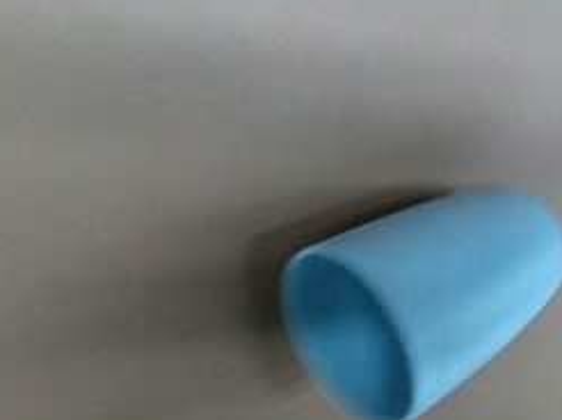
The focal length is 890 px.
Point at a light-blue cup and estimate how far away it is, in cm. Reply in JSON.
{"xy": [396, 304], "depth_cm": 30.8}
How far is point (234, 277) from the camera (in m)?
0.35
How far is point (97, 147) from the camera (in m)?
0.31
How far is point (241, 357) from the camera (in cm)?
36.3
